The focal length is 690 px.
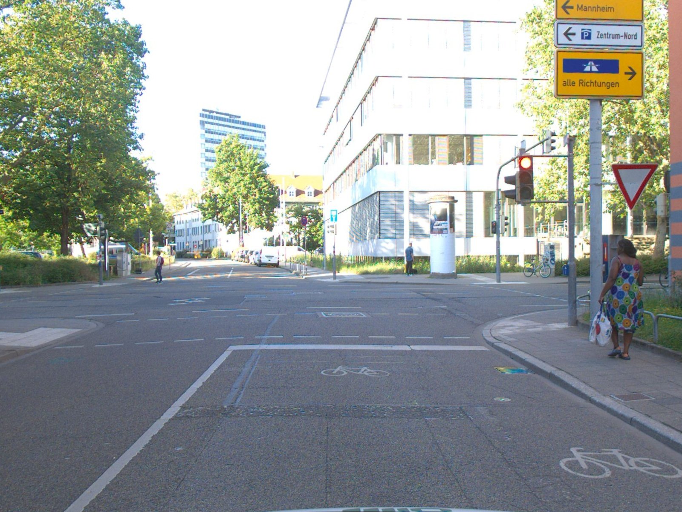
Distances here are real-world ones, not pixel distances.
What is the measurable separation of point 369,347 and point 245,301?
1033cm

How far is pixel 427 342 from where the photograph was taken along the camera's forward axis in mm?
11934

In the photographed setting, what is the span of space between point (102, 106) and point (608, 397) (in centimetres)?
2924

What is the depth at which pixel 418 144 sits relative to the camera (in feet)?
171

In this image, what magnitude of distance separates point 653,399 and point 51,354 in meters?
9.33

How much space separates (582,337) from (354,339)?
390 cm

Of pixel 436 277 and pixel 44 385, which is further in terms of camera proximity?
pixel 436 277

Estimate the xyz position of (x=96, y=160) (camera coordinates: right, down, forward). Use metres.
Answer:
(-15.57, -5.79, 44.24)

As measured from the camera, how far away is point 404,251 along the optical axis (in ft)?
154

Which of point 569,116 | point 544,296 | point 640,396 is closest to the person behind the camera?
point 640,396

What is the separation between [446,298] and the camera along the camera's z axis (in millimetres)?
21257

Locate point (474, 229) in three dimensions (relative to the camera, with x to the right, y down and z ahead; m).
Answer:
(9.32, -1.77, 47.73)

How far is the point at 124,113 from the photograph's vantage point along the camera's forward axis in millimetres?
36827

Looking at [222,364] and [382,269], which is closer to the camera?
[222,364]

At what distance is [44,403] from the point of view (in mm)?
7647

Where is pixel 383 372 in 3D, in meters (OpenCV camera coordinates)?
(0.56, 1.45, 9.01)

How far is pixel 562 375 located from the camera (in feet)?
28.2

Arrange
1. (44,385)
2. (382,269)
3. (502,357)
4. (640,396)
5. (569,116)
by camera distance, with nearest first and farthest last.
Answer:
(640,396), (44,385), (502,357), (569,116), (382,269)

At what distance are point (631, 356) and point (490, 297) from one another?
12.4 m

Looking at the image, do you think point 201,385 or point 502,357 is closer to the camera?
point 201,385

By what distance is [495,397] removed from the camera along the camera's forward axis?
294 inches

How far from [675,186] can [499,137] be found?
104 ft

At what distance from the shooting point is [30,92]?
1230 inches
